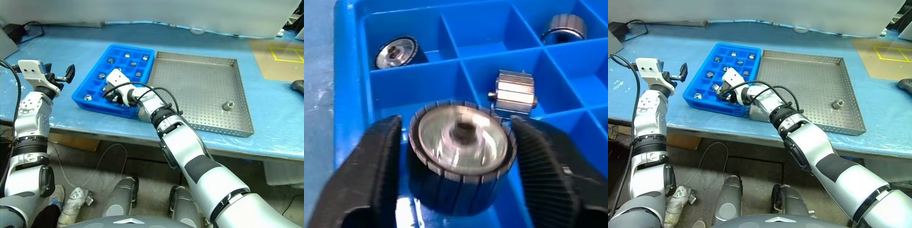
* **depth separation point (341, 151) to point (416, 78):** 5.8 centimeters
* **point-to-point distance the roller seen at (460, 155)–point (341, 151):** 5.1 centimeters
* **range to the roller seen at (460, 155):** 9.4 centimeters
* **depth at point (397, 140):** 9.4 centimeters
